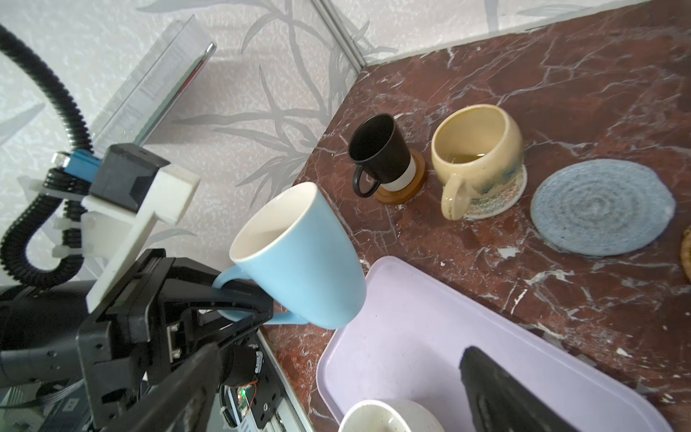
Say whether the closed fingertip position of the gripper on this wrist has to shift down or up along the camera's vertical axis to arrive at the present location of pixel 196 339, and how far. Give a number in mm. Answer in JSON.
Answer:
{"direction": "down", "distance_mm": 36}

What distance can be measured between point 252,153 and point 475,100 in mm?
546

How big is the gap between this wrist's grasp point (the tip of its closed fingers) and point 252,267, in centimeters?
9.5

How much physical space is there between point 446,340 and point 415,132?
0.358 meters

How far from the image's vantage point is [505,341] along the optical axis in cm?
26.2

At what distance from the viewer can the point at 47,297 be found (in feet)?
0.485

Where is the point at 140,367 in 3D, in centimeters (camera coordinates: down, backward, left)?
(8.4, -14.5, 11.7)

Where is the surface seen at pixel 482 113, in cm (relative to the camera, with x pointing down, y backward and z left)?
(-12.2, -30.5, -18.3)

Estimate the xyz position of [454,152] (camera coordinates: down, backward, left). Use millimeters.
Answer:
(-86, -344, -166)

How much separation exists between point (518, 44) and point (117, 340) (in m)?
0.626

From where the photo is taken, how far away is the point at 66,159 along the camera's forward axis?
139 millimetres

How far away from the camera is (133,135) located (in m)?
0.485

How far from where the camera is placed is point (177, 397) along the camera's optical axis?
0.070 metres

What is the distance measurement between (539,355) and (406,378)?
0.145m

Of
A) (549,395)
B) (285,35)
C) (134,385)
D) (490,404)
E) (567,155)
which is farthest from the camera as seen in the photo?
(285,35)

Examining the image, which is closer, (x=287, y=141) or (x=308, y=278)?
(x=308, y=278)

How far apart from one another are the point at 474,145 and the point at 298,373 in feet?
1.430

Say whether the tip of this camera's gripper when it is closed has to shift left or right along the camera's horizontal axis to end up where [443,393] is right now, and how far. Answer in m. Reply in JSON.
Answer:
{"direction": "right", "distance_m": 0.123}

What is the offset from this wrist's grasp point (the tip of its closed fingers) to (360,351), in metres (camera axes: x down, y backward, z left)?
(0.135, -0.265, -0.037)

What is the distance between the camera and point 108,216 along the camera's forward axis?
5.85 inches

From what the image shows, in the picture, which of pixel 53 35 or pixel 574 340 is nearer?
pixel 574 340

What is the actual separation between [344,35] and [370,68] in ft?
0.389

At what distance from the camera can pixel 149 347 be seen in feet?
0.510

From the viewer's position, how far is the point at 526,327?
25.9cm

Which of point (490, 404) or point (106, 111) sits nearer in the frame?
point (490, 404)

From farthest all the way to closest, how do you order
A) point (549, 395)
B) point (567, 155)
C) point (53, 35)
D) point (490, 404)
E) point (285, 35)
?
point (285, 35), point (53, 35), point (567, 155), point (549, 395), point (490, 404)

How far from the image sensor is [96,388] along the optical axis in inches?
5.16
